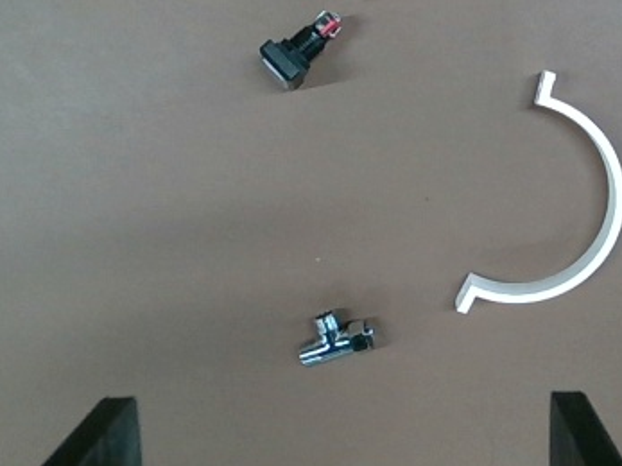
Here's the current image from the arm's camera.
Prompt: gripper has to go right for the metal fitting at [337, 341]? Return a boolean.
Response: false

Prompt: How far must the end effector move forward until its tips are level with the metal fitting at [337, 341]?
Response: 37.0 centimetres

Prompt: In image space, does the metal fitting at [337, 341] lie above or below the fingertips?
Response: above

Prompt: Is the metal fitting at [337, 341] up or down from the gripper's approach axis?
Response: down

